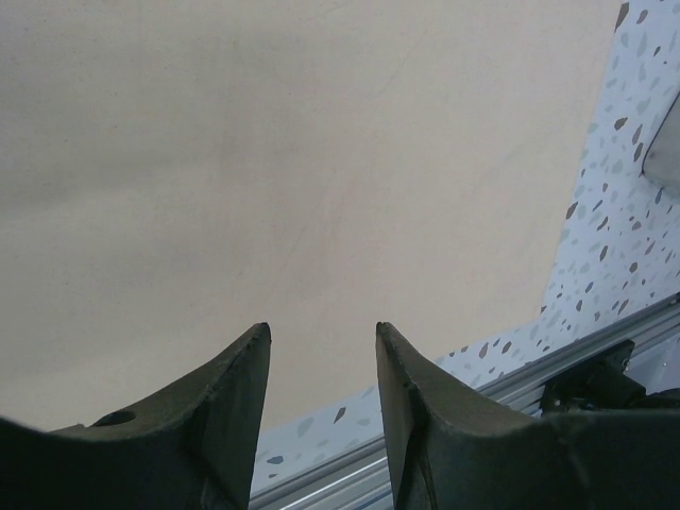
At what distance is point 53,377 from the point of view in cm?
22.6

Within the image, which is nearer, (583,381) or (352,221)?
(352,221)

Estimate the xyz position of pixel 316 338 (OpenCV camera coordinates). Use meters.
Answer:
(-0.023, 0.060, 0.310)

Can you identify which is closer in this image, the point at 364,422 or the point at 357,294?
the point at 357,294

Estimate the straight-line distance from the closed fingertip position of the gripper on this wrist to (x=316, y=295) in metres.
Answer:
0.146

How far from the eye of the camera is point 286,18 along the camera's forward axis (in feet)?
0.686

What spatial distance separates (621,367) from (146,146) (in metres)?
0.724

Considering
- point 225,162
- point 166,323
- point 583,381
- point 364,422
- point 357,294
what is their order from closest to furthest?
point 225,162 < point 166,323 < point 357,294 < point 364,422 < point 583,381

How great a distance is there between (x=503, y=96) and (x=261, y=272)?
216 mm

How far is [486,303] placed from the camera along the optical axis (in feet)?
1.322

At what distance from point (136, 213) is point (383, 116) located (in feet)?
0.507

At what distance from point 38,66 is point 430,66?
0.682ft

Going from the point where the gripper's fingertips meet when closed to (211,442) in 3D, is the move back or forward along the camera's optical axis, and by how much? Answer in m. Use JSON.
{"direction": "back", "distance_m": 0.072}

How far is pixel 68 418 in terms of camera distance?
0.239m

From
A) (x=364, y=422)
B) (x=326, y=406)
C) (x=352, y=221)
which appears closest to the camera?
(x=352, y=221)

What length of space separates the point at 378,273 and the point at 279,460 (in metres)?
0.184

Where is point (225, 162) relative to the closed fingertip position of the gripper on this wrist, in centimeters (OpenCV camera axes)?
(-5.7, -7.7, 7.6)

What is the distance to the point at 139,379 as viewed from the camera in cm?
25.2

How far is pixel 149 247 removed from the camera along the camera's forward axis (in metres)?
0.222

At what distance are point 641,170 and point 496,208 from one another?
0.754 feet

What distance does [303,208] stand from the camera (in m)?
0.260

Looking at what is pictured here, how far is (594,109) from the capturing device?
1.194ft

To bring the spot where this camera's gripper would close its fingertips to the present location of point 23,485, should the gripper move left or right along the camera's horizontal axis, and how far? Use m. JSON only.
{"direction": "left", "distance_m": 0.020}

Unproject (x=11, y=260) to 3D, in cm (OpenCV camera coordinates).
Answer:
(-15.8, 0.1, 19.3)

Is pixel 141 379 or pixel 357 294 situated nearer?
pixel 141 379

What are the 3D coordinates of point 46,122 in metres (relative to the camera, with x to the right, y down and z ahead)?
(-0.131, -0.059, 0.178)

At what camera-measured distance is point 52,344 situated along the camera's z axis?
8.58 inches
